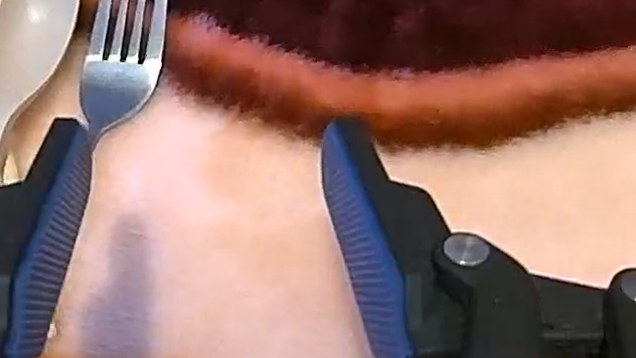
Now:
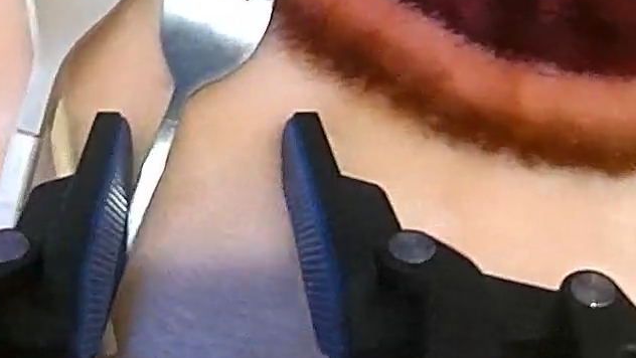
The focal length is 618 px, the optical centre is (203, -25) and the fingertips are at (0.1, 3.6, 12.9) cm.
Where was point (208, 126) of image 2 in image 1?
[119, 157]
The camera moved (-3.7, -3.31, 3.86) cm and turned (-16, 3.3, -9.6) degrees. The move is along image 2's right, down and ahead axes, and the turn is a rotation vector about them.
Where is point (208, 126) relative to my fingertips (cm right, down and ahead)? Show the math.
In image 1: (119, 157)
Lens distortion: small
With the camera's turn undone = (119, 157) rotated by (16, -3.3, 9.6) degrees = (72, -38)
Disparity in y = -38 − 126 = -164 px
Pixels from centre = -38 − (-25) = -13 px
Depth = (focal length × move down − pixels from centre × move ahead) / disparity = (618 × (-3.31) − (-13) × 3.86) / (-164) = (-2045.58 − (-50.18)) / (-164) = -1995.4 / (-164) = 12.2 cm
Right of the camera = (x − centre x) × depth / focal length = (208 − 203) × 12.2 / 618 = 0.1 cm
Down from the camera = (y − centre y) × depth / focal length = (126 − (-25)) × 12.2 / 618 = 3.0 cm
Offset = (right, down, depth) − fingertips = (0.1, 3.0, 12.2) − (0.1, 3.6, 12.9) = (0.0, -0.6, -0.7) cm
Would closing now pinch that exact spot? yes
